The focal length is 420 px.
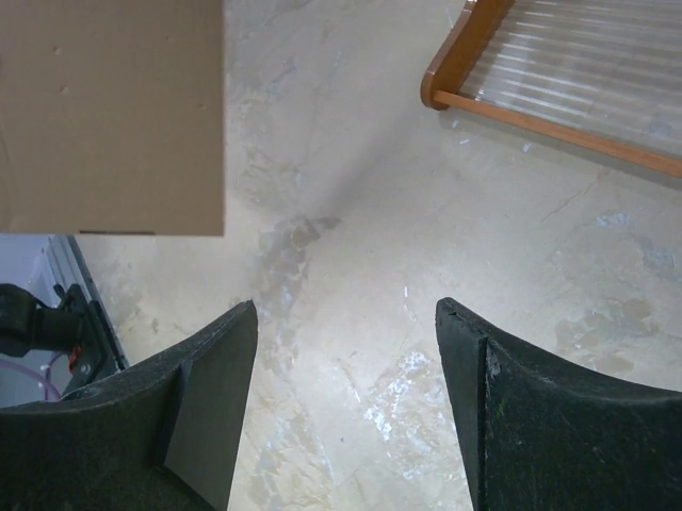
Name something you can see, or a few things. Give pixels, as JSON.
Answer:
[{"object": "box", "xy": [112, 106]}]

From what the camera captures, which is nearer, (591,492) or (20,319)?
(591,492)

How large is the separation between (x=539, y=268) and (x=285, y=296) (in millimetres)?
249

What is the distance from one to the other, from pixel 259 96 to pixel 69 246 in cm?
50.4

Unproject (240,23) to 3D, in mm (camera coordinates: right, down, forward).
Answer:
(-167, -368, 642)

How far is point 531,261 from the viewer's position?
30.7cm

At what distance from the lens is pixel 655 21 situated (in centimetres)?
29.7

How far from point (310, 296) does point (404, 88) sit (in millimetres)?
229

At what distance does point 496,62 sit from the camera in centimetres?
36.4

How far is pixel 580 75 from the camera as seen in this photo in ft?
1.046

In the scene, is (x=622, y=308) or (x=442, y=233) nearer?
(x=622, y=308)

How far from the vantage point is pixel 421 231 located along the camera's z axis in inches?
14.40

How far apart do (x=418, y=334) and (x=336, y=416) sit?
0.345 ft

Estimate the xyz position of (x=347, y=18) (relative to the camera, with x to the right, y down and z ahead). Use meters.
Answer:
(0.000, -0.291, 0.497)

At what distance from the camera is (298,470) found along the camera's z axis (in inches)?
14.78

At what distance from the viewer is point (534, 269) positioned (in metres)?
0.305

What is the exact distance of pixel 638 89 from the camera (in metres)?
0.292

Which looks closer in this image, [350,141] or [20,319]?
[350,141]
